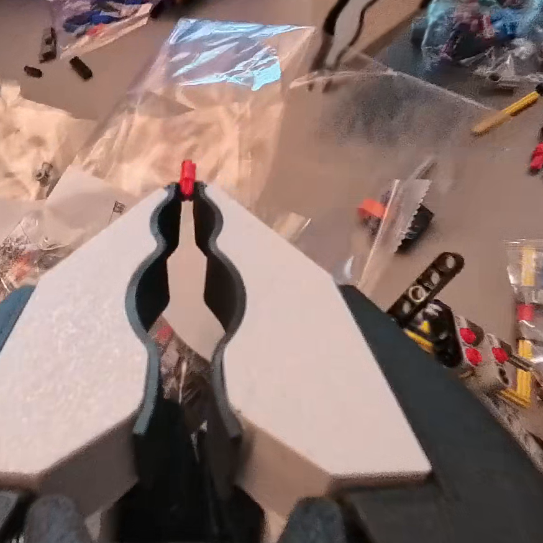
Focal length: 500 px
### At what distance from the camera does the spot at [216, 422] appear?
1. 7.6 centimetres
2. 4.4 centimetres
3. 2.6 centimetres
1

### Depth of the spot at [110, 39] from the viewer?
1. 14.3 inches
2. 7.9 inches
1

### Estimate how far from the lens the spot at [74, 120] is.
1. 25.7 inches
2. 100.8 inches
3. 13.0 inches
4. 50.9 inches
3

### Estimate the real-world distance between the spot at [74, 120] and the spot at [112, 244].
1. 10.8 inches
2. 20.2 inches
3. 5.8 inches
1

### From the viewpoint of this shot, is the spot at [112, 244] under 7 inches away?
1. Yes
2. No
1

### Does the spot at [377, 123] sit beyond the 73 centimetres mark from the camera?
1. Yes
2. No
2

